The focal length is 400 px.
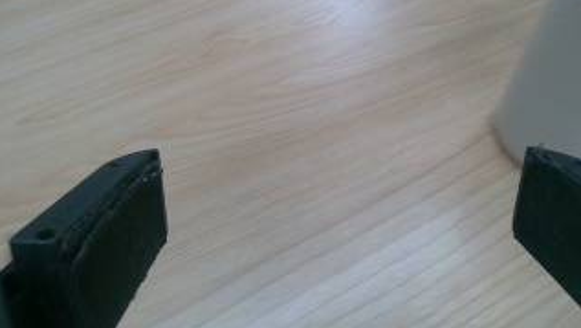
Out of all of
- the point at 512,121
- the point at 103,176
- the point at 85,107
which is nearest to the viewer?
the point at 103,176

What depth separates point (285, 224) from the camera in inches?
7.96

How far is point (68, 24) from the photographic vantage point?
308 mm

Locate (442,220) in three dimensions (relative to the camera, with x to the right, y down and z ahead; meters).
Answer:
(0.075, 0.028, 0.197)

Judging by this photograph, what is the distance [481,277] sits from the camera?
181 mm

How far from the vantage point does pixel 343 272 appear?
0.613 ft

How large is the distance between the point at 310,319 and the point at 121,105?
0.581 feet

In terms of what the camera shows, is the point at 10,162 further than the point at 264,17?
No

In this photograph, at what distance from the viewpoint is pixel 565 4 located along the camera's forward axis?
0.477 feet

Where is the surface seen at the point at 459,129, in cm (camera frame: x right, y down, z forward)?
(9.7, -2.0, 22.6)

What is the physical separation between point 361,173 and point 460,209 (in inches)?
2.07

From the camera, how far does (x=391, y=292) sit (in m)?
0.180

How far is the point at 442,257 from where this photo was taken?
187 millimetres

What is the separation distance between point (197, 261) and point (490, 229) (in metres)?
0.143

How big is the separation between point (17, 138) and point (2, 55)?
9.1 centimetres

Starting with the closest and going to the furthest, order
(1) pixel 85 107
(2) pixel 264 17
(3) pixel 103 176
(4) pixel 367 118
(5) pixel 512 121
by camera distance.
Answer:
(3) pixel 103 176 < (5) pixel 512 121 < (4) pixel 367 118 < (1) pixel 85 107 < (2) pixel 264 17

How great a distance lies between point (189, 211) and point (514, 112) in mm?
173

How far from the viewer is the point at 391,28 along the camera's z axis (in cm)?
27.8

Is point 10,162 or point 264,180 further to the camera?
point 10,162

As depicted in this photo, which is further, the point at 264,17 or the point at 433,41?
the point at 264,17

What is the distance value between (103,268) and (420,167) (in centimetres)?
17.7

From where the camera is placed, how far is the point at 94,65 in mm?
280

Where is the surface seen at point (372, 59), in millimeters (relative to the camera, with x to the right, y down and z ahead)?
(55, -70, 262)
